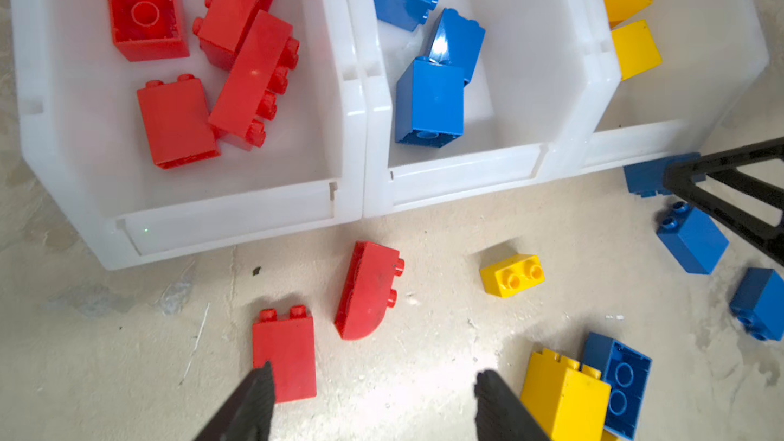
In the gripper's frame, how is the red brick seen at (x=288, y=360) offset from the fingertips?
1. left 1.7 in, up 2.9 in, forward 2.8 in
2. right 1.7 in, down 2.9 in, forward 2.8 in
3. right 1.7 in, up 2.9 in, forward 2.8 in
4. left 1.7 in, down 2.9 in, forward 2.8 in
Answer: 4
